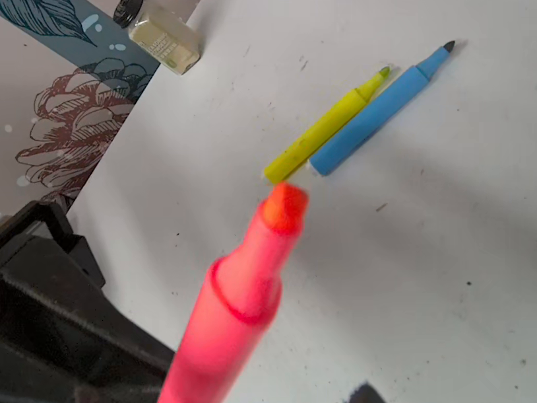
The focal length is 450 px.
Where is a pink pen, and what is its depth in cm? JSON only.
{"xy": [236, 306], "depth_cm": 7.9}
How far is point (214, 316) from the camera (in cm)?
8.3
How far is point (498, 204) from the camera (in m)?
0.235
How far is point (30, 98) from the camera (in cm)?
65.2
